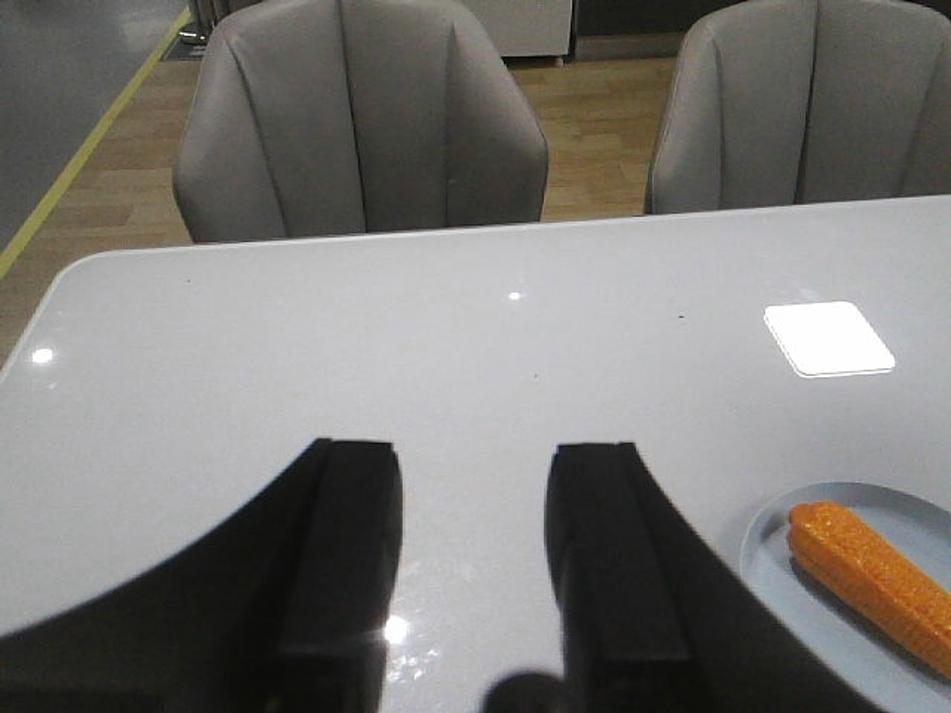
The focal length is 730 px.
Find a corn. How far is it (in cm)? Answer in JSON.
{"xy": [837, 548], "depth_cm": 46.1}
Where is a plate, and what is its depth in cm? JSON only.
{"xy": [877, 667], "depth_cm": 44.4}
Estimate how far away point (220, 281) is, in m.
0.759
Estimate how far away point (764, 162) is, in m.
1.006
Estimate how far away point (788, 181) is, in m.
1.028
